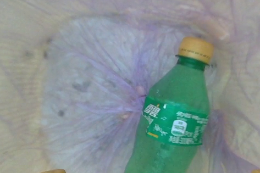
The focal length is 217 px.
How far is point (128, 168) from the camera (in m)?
0.198
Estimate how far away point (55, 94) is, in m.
0.233
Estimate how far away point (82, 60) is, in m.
0.231
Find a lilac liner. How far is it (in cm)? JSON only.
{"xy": [82, 106], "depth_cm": 23.8}
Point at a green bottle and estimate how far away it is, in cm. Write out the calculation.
Location: (169, 147)
Edge pixels: (140, 117), (203, 135)
Apparent size = sqrt((203 - 140)**2 + (135 - 117)**2) = 66 px
True size ~ 5.6 cm
Distance from the camera = focal length * true size / apparent size = 217 * 5.6 / 66 = 18.4 cm
